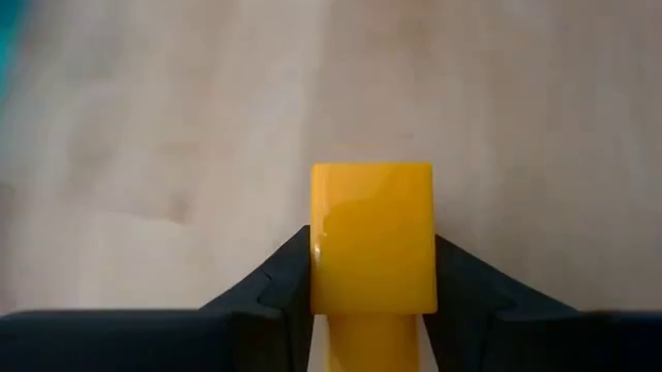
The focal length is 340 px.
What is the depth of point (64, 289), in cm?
14.9
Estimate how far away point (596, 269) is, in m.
0.108
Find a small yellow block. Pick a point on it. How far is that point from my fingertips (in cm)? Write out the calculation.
Where the fingertips would meet: at (364, 247), depth ≈ 11.0 cm
Small yellow block: at (373, 273), depth ≈ 7.9 cm
Ahead = object depth − fingertip depth = 7.9 − 11.0 = -3.1 cm
Right of the fingertips ≈ -0.1 cm
Down from the fingertips ≈ 0.1 cm
Straight-line distance = √(ahead² + right² + down²) = √((-3.1)² + (-0.1)² + 0.1²) = 3.1 cm
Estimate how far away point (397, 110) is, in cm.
13.3
